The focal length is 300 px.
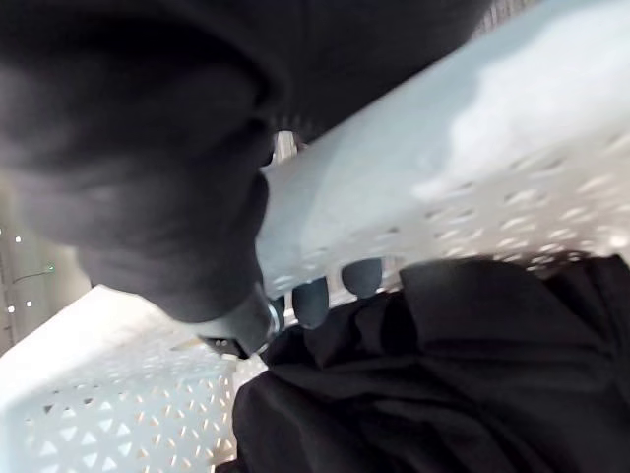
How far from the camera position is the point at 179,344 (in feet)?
0.48

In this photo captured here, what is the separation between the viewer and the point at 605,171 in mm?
72

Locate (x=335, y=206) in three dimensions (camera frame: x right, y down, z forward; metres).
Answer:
(0.007, -0.010, 0.071)

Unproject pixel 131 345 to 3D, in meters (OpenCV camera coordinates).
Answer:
(-0.067, 0.038, 0.115)

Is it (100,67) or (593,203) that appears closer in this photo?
(100,67)

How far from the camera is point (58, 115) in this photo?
0.04 m

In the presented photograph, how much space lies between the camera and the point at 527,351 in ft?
0.44

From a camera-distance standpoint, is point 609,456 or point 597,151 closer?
point 597,151

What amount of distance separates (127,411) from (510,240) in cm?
24.9

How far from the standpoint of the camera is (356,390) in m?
0.15

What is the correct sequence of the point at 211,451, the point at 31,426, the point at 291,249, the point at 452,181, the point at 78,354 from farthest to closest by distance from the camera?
the point at 211,451, the point at 31,426, the point at 78,354, the point at 291,249, the point at 452,181

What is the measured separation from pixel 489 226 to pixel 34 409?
0.25 meters

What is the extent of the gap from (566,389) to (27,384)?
0.26 meters

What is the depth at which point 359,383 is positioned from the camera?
0.502 feet

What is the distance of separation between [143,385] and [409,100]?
23.7 centimetres

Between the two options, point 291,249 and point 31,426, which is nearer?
point 291,249

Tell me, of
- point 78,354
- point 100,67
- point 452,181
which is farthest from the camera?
point 78,354

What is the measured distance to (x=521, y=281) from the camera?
147 millimetres

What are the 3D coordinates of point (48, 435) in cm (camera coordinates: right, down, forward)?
(-15.2, 11.1, 17.3)

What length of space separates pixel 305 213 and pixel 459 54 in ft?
0.14

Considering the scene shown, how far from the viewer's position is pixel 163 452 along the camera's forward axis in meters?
0.22

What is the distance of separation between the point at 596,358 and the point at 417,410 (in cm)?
8.3

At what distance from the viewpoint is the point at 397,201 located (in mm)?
67
